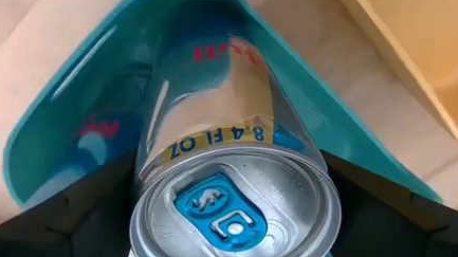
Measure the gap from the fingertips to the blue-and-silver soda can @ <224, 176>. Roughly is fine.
3 cm

